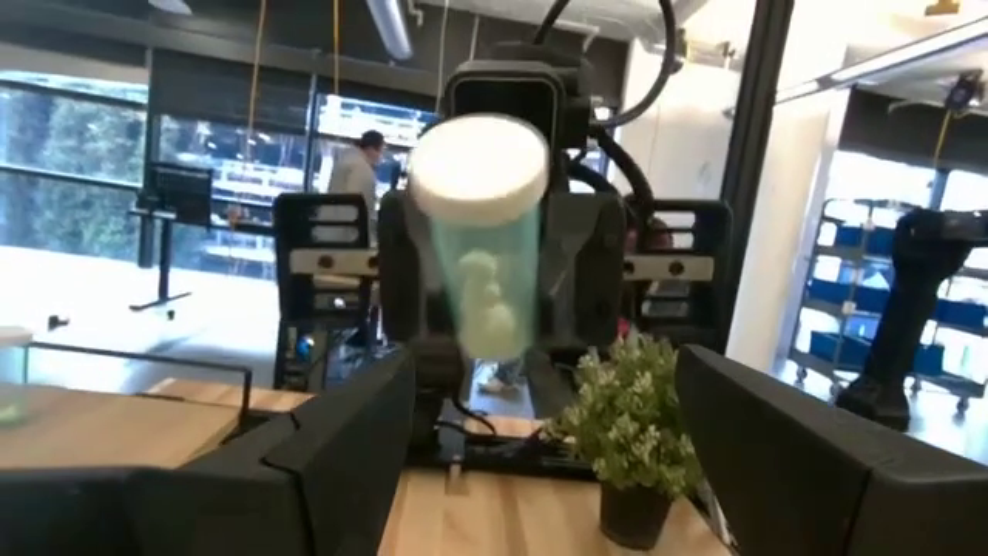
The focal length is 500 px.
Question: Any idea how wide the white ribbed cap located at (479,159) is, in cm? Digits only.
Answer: 2.7

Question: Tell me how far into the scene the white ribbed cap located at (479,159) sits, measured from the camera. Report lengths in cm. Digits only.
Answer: 9.9

